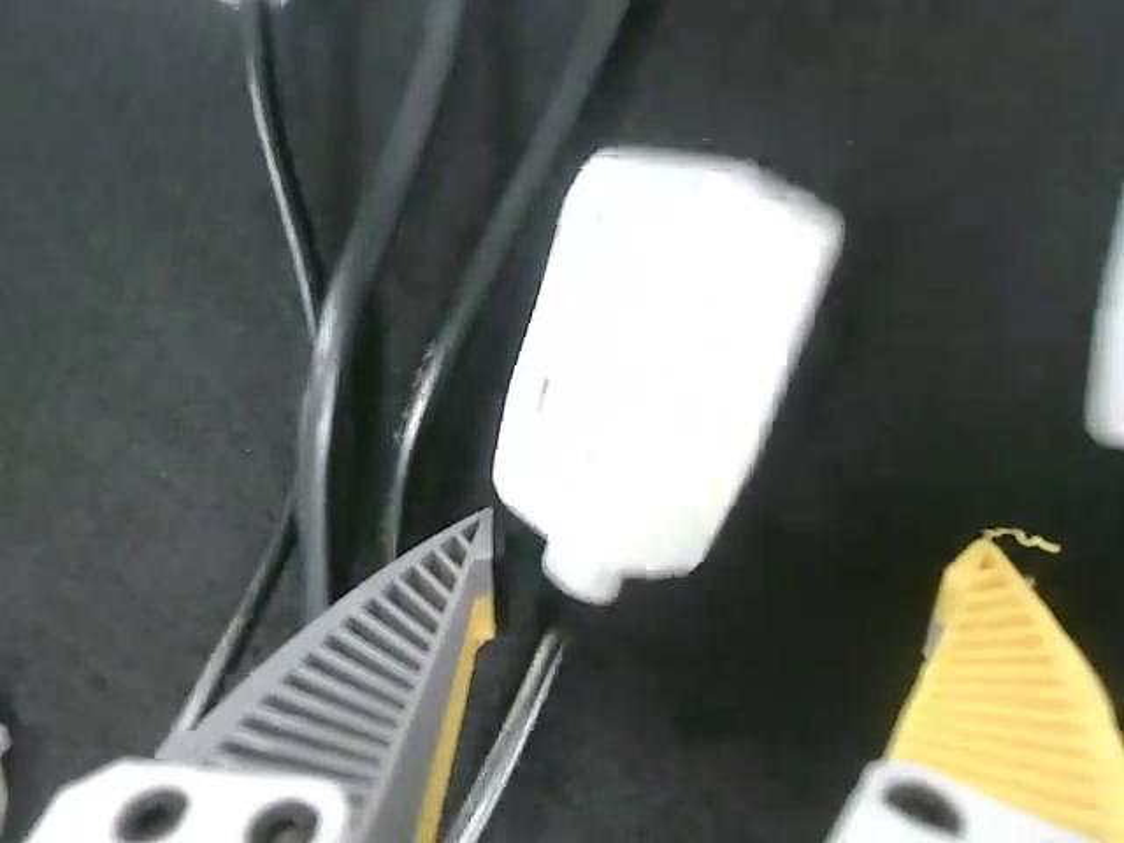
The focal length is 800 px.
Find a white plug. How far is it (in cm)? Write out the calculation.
Position in the image: (689, 267)
Endpoints: (528, 328), (770, 422)
Span in pixels = sqrt((770 - 528)^2 + (422 - 328)^2) = 260 px
Physical span ≈ 3.7 cm
Depth = focal length * physical span / span in pixels = 800 * 3.7 / 260 = 11.4 cm
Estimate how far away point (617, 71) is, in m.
0.115
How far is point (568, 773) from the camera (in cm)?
12.5
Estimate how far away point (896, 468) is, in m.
0.116
